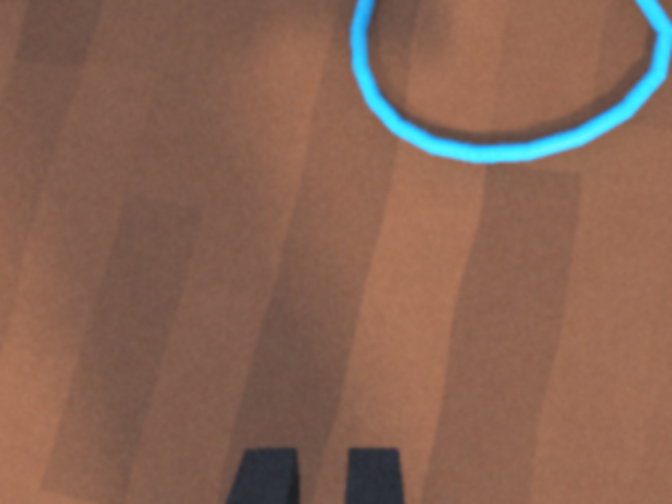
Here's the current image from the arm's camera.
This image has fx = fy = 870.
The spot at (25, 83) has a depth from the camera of 25 cm.
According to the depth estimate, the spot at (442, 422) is 20 cm from the camera.
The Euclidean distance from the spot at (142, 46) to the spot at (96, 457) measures 11 cm.
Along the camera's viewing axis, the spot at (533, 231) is 20 cm out.
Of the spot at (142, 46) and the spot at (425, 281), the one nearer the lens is the spot at (425, 281).
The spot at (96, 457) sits 22 cm from the camera.
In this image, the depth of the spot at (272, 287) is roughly 22 cm.
